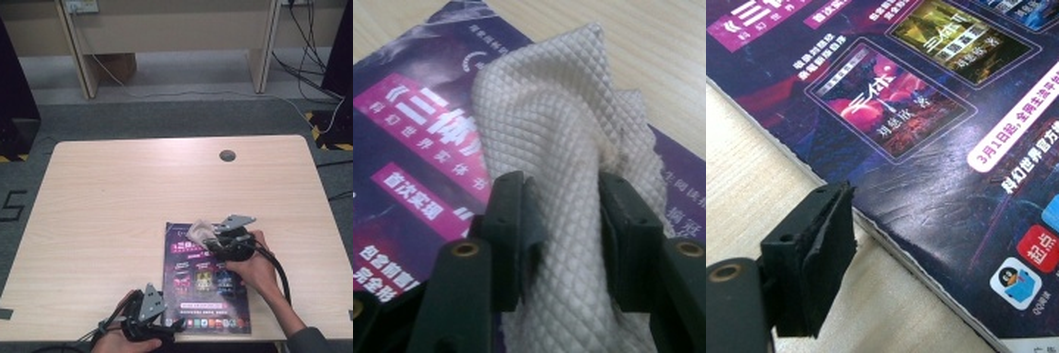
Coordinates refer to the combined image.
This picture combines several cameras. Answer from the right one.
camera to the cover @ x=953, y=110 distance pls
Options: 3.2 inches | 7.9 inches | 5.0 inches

5.0 inches

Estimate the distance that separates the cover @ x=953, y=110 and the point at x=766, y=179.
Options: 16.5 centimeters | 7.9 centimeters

7.9 centimeters

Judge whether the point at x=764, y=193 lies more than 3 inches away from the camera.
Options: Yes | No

Yes

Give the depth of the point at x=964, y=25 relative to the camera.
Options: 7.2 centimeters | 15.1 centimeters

15.1 centimeters

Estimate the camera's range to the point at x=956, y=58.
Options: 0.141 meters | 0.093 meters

0.141 meters

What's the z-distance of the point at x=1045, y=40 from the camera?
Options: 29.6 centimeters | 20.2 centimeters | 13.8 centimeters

13.8 centimeters

